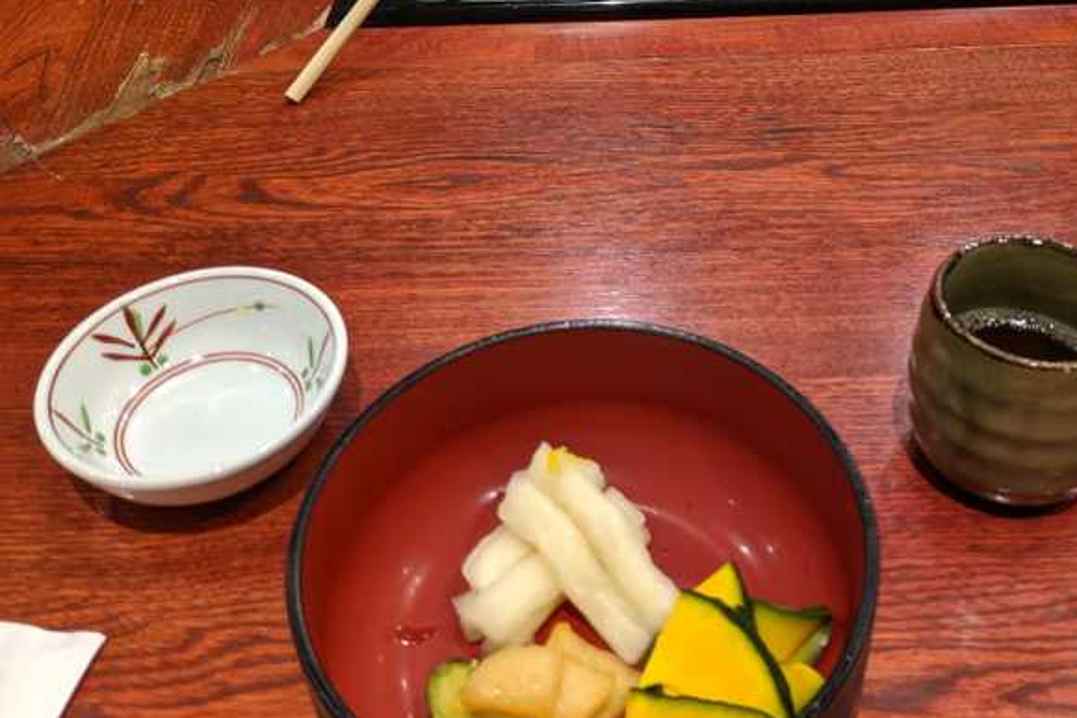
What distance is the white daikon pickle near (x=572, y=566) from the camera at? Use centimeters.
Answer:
Around 47.1 cm.
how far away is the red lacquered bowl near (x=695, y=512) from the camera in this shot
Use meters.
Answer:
Around 0.507 m.
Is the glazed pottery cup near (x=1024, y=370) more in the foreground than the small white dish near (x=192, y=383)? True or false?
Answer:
True.
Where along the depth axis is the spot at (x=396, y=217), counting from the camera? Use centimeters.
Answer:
Around 65.7 cm.
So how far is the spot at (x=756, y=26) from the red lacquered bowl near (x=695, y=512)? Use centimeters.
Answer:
Around 33.7 cm.
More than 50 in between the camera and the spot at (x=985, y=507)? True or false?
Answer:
False.
